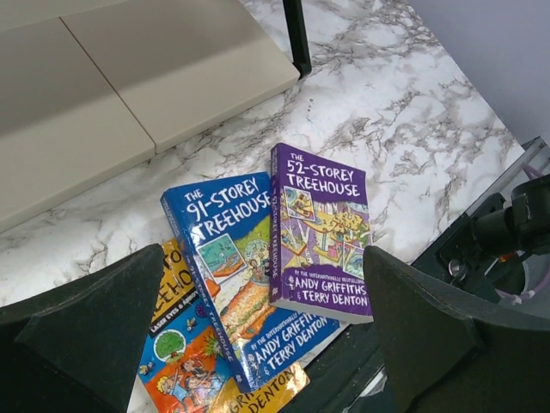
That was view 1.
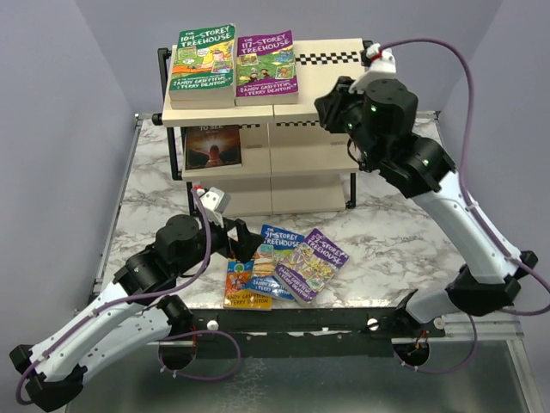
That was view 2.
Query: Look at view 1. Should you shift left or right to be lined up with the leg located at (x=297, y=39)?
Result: It's right for the leg located at (x=297, y=39).
